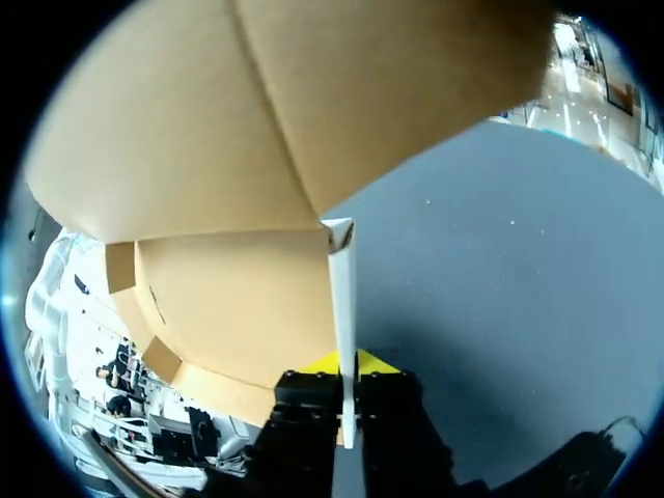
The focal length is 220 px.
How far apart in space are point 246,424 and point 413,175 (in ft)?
1.497

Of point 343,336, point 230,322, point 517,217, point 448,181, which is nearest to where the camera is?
point 343,336

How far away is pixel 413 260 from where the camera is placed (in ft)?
0.785

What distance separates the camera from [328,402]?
2.45 inches

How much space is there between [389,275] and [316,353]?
0.457 feet

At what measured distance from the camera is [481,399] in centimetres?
12.9

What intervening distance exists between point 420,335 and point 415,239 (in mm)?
118

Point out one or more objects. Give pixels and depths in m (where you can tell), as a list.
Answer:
- wall (339,301): 0.072 m
- brown lid (281,125)

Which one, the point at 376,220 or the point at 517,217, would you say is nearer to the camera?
the point at 517,217

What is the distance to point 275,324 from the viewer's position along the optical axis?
127mm

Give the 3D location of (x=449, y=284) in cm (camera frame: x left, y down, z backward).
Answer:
(-10.5, 2.0, -20.2)

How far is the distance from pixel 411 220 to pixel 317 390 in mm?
249

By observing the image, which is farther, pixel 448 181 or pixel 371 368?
pixel 448 181

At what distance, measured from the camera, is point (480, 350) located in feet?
0.503

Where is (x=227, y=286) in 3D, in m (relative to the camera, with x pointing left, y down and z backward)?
(0.073, 0.013, -0.119)

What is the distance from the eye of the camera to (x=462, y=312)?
18.1cm

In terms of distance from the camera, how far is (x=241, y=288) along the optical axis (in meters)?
0.118

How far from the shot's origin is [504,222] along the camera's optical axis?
0.657 feet
